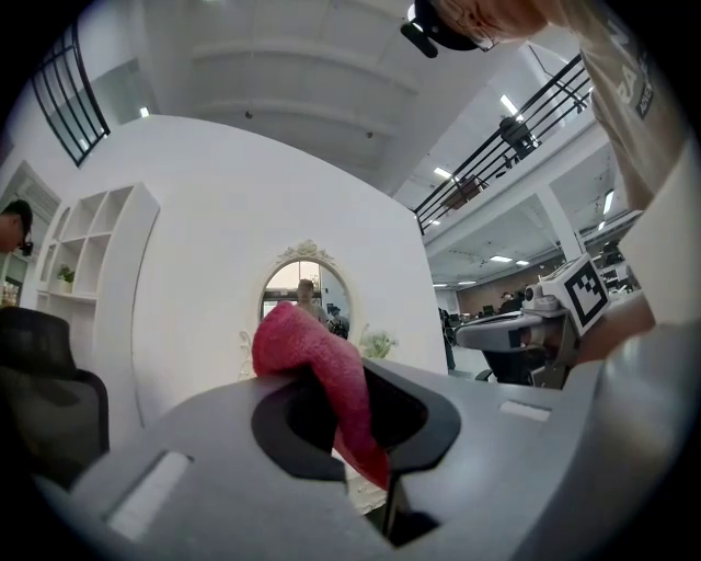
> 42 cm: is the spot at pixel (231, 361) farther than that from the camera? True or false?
True
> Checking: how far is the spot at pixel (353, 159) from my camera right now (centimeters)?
Approximately 448.7 cm
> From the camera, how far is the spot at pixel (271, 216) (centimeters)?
Approximately 88.2 cm
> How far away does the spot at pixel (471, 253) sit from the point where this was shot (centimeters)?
Approximately 405.6 cm
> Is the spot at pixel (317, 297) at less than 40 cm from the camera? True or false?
False
